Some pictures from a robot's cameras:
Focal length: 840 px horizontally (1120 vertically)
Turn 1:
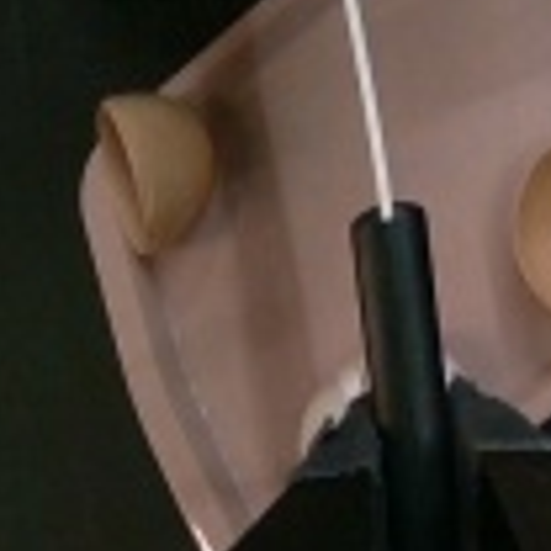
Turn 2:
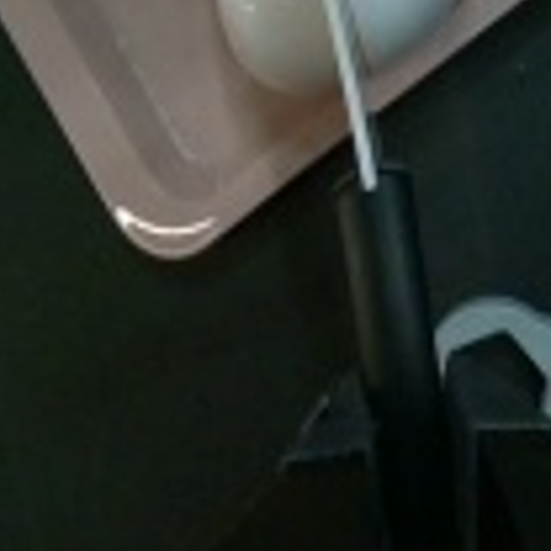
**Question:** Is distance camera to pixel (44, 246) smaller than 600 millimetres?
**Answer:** Yes.

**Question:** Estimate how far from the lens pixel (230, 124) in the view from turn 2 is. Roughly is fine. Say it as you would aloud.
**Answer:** Two hundred five millimetres.

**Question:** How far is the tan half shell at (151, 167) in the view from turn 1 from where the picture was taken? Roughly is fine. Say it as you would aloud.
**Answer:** Two hundred eighty-six millimetres.

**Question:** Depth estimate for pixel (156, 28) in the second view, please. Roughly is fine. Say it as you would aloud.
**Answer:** Two hundred seven millimetres.

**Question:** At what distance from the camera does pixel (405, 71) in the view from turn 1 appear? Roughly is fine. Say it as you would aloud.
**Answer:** Three hundred millimetres.

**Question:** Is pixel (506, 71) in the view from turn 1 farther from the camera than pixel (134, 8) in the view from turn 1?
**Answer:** No.

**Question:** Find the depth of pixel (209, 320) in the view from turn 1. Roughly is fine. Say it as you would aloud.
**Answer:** Three hundred seven millimetres.

